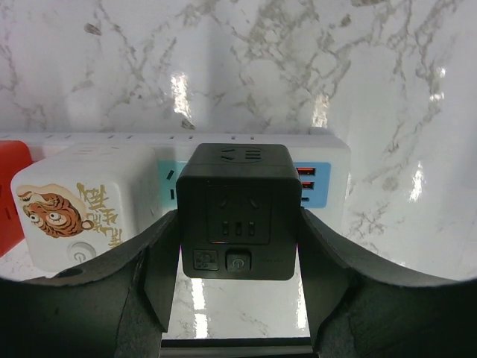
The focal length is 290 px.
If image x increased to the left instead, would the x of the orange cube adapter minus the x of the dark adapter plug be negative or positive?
positive
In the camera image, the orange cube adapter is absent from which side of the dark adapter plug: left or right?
right
